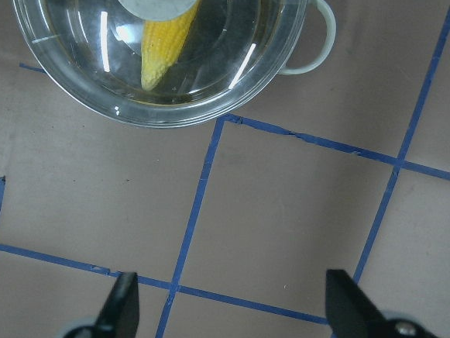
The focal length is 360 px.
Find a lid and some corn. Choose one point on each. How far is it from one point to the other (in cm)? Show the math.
Lid: pixel (183, 70), depth ≈ 39.6 cm
Corn: pixel (163, 37), depth ≈ 33.6 cm
Gap in the image plane ≈ 2.3 cm
Depth gap = 39.6 − 33.6 = 6.0 cm
Total distance = √(gap in the image plane² + depth gap²) = √(2.3² + 6.0²) = 6.4 cm
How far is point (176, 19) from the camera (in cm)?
33.1
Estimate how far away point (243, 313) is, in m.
0.494
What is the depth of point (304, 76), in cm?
43.9
